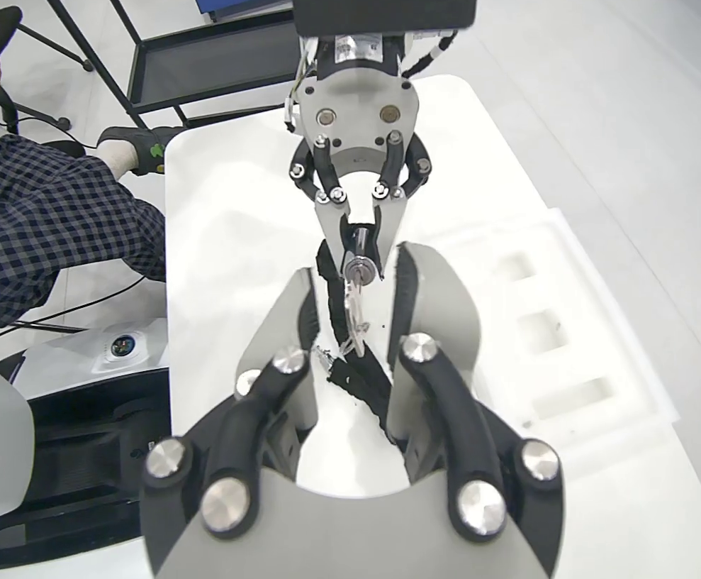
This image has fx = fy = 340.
Q1. Distance of point [349, 430] from the lens (cm)? Number only.
A1. 42

Q2. Am I right that point [79, 223] is closer to the camera than point [383, 458], or not?
A2. No

Q3. What distance separates point [73, 476] from the camera (cm)? Number only.
A3. 67

Q4. So how far away from us is point [578, 308] in this picture (cm)? Number only.
A4. 42

Q5. Report the depth value at point [451, 116]. I need it in cm. Number only.
A5. 59

